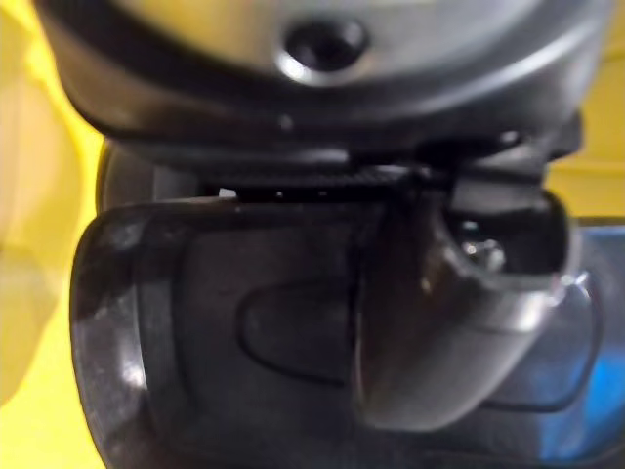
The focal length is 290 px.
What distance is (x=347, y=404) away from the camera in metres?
0.12

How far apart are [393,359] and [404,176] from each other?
0.138 ft

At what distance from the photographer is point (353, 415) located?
0.12 metres

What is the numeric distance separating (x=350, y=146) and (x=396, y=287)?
3.2 centimetres

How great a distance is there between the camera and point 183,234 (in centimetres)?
10.6

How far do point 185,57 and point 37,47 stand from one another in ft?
0.49

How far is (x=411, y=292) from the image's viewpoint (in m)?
0.06

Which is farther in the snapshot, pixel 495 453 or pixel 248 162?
pixel 495 453

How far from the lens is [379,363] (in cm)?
7.4

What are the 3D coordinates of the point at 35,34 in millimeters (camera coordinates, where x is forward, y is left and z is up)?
(124, 128, 96)

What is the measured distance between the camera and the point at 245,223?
0.10 m

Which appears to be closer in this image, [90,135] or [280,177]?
[280,177]

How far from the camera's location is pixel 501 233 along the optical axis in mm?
56

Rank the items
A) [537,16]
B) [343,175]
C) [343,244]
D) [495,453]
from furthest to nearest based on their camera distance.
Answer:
[495,453], [343,244], [343,175], [537,16]

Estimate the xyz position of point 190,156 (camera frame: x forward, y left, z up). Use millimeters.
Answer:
(54, 25, 17)

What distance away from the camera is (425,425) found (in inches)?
2.93

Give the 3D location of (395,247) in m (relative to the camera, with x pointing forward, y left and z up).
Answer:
(0.066, -0.016, 0.001)

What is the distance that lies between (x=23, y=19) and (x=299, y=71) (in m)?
0.16

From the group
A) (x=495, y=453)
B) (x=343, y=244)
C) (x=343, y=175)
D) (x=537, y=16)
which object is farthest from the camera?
(x=495, y=453)

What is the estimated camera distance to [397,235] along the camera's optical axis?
0.213ft

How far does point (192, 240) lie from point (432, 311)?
0.09 m

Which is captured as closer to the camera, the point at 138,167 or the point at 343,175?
the point at 343,175
